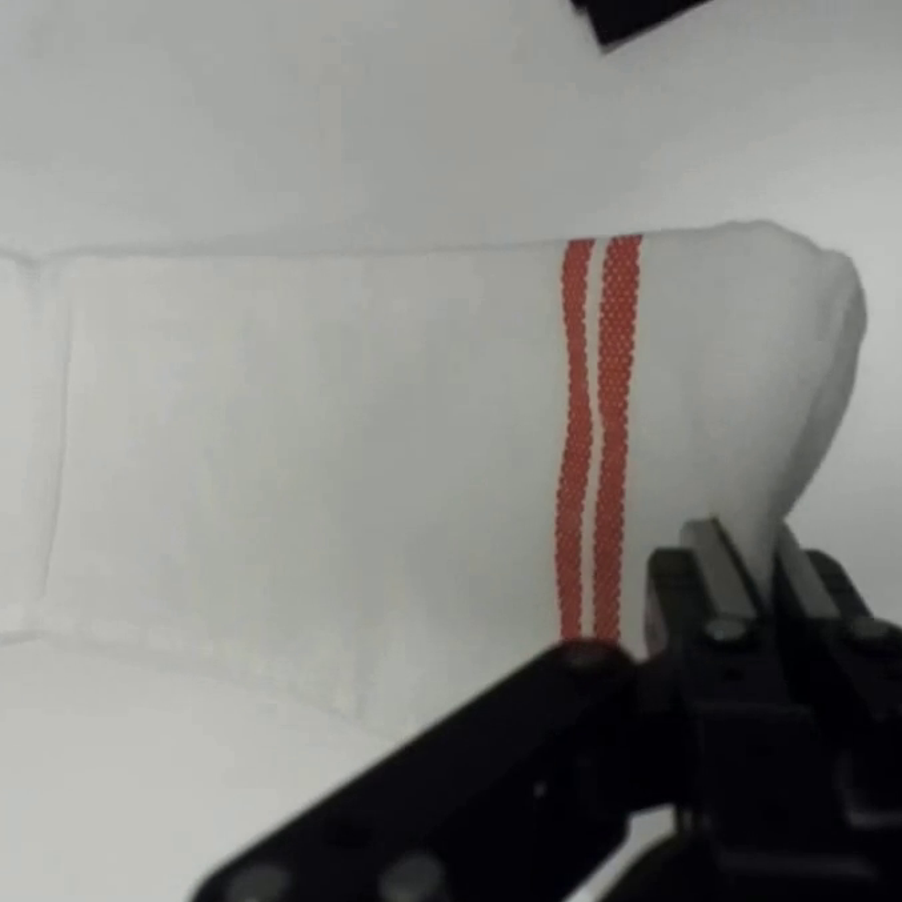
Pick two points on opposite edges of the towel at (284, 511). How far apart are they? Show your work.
Real span ~ 15.2 cm
Opposite edges: (277, 256), (289, 691)
Span in pixels = sqrt((289 - 277)**2 + (691 - 256)**2) = 435 px
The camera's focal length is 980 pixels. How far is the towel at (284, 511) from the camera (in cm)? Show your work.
Depth = focal length * real span / span in pixels = 980 * 15.2 / 435 = 34.2 cm
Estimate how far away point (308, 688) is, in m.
0.343
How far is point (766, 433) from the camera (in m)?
0.179
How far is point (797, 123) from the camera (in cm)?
29.6
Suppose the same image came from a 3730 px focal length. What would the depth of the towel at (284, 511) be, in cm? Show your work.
Depth = focal length * real span / span in pixels = 3730 * 15.2 / 435 = 130.3 cm
